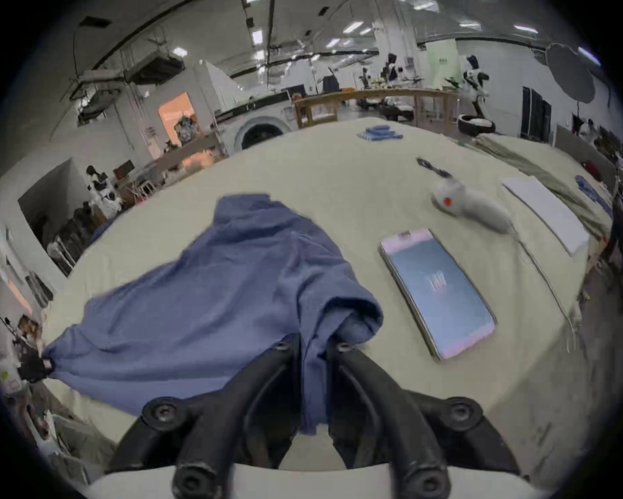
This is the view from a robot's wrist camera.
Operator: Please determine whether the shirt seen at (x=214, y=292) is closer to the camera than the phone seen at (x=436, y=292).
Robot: no
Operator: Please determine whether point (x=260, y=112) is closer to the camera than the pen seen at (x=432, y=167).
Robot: no
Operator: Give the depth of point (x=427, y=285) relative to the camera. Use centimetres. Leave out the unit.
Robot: 16.8
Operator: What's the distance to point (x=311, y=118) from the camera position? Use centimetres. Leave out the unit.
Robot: 137.4
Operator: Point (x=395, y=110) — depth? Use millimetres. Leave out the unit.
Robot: 3091
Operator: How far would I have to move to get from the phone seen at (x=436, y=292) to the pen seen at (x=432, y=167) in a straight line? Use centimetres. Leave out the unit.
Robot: 31.6
